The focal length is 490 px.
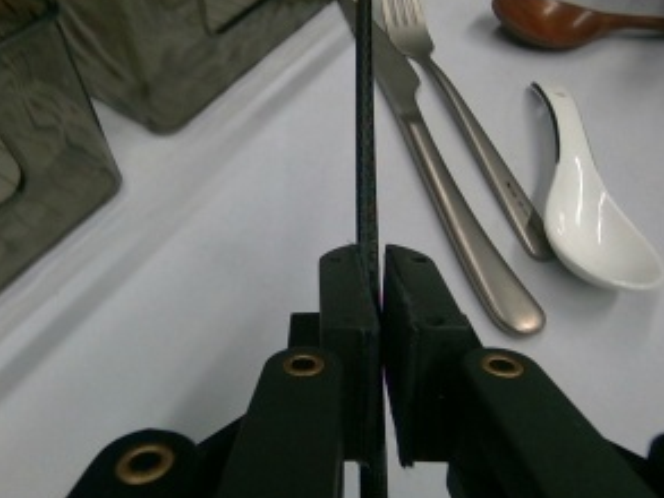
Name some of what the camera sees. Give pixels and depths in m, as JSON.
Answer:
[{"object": "thin black chopstick", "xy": [365, 121], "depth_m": 0.127}]

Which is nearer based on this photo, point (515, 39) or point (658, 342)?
point (658, 342)

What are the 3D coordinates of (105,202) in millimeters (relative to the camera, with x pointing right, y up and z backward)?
(-92, 19, -198)

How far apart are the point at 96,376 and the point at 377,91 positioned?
0.18m

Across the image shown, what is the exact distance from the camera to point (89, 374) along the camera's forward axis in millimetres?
162

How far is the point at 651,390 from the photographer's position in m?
0.17

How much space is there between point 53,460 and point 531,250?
0.18 metres

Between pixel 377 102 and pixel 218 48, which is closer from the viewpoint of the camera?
pixel 218 48

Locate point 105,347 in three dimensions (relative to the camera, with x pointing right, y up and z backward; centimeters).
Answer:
(-7.8, -3.4, -16.7)

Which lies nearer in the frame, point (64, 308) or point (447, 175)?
point (64, 308)

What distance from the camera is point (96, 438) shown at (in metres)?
0.15

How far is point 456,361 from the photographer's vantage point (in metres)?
0.07

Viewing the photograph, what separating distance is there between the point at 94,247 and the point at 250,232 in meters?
0.06

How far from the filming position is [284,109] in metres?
0.24

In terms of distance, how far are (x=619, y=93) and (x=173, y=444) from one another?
0.29 meters

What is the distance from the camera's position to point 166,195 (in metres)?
0.20

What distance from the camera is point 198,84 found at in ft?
0.72

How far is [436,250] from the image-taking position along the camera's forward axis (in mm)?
199
